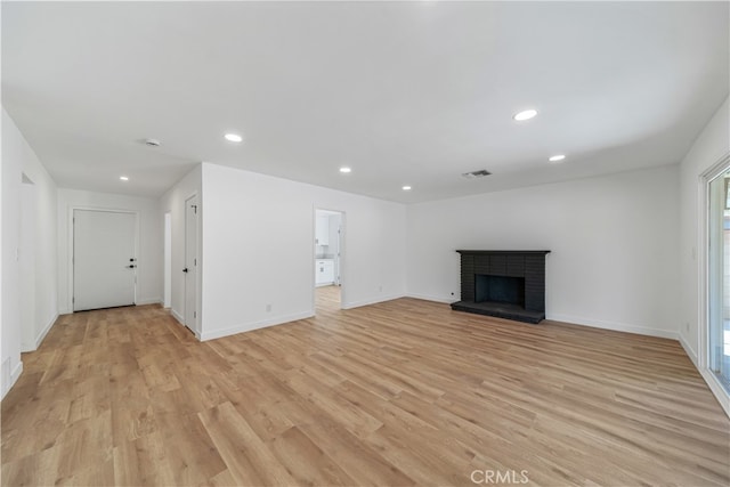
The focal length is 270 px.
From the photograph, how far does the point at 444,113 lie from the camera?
231 cm

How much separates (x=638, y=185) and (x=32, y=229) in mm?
8591

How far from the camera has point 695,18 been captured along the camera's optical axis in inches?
53.0

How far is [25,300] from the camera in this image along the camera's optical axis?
3352mm

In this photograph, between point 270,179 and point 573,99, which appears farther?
point 270,179

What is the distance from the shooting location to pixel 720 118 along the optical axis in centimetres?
221

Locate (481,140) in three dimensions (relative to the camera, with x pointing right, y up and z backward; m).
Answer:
(1.25, 1.10, -2.91)

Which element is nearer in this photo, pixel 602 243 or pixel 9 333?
pixel 9 333

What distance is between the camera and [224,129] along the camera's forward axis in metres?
2.64

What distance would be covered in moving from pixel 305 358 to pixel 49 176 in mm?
5172

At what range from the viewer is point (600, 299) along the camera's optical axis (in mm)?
4395

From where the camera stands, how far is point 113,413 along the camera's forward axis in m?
2.11

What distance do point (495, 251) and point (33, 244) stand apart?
7128mm

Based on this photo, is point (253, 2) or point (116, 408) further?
point (116, 408)

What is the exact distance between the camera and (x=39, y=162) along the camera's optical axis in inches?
145

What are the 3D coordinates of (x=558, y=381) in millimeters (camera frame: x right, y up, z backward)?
(1847, -1319, -2607)

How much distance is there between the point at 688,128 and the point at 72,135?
6082 millimetres

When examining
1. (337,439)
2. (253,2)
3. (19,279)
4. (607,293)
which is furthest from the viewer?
(607,293)

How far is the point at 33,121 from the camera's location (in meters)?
2.48

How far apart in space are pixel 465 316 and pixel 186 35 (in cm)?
520

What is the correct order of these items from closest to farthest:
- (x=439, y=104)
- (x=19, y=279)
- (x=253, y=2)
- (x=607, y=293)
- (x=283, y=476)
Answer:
(x=253, y=2) < (x=283, y=476) < (x=439, y=104) < (x=19, y=279) < (x=607, y=293)

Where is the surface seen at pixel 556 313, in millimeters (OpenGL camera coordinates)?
(3374, -1229, -4820)

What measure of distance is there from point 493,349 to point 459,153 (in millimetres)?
2471
